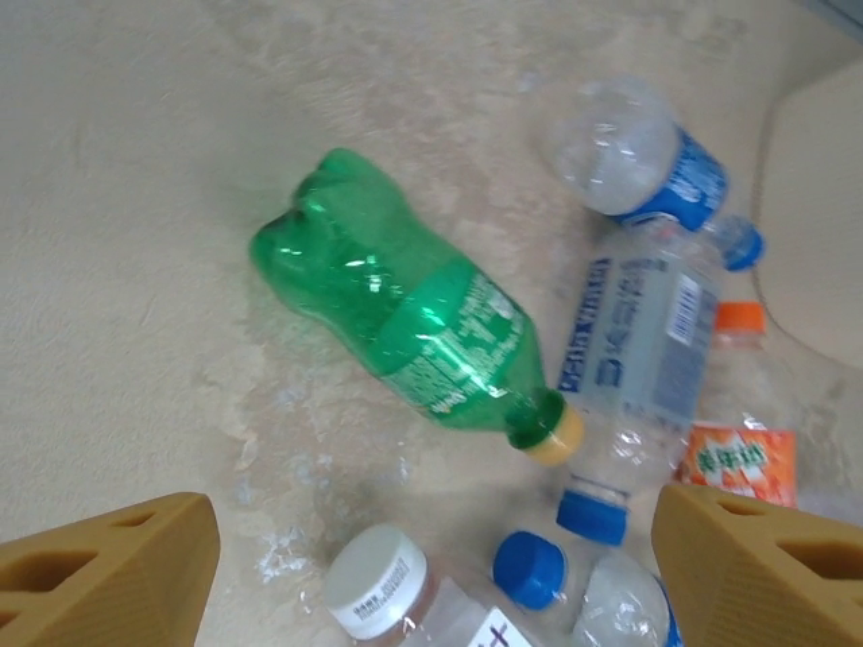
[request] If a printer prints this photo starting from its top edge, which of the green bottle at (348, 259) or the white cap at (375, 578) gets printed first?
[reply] the green bottle
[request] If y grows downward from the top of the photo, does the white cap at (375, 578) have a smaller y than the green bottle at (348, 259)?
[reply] no
